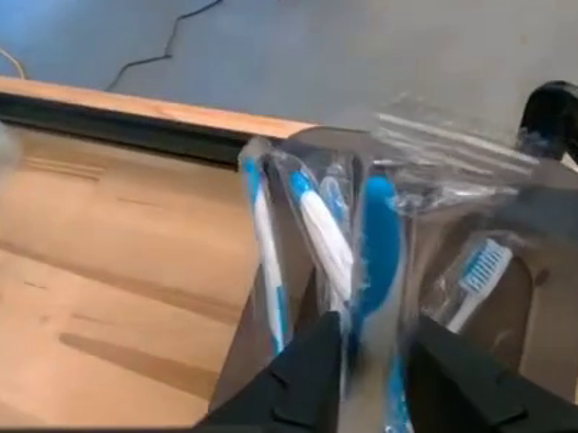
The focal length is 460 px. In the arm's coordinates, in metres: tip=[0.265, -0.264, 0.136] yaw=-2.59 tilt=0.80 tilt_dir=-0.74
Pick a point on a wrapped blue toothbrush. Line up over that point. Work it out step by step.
Wrapped blue toothbrush: at (376, 261)
Going straight down, the gripper lands at: (376, 324)
Error right in the picture ≈ 0.005 m
Error up in the picture ≈ 0.005 m
Picture right, in the arm's axes = (cos(yaw), sin(yaw)) = (cos(-2.59), sin(-2.59)) = (-0.852, -0.524)
Picture up, in the arm's axes = (-sin(yaw), cos(yaw)) = (0.524, -0.852)
Move = error right × picture right + error up × picture up = 0.005 × (-0.852, -0.524) + 0.005 × (0.524, -0.852) = (-0.002, -0.007) m
Goal = tip + move = (0.265, -0.264) + (-0.002, -0.007) = (0.263, -0.271) m
Distance to move = √((-0.002)² + (-0.007)²) = 0.007 m
Already lined up (within 0.02 m)? 0.007 < 0.02, so yes
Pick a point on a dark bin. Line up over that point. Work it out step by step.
Dark bin: at (552, 276)
Going straight down, the gripper lands at: (376, 324)
Error right in the picture ≈ 0.066 m
Error up in the picture ≈ 0.051 m
Picture right, in the arm's axes = (cos(yaw), sin(yaw)) = (cos(-2.59), sin(-2.59)) = (-0.852, -0.524)
Picture up, in the arm's axes = (-sin(yaw), cos(yaw)) = (0.524, -0.852)
Move = error right × picture right + error up × picture up = 0.066 × (-0.852, -0.524) + 0.051 × (0.524, -0.852) = (-0.030, -0.078) m
Goal = tip + move = (0.265, -0.264) + (-0.030, -0.078) = (0.235, -0.342) m
Distance to move = √((-0.030)² + (-0.078)²) = 0.084 m
Already lined up (within 0.02 m)? 0.084 ≥ 0.02, so no
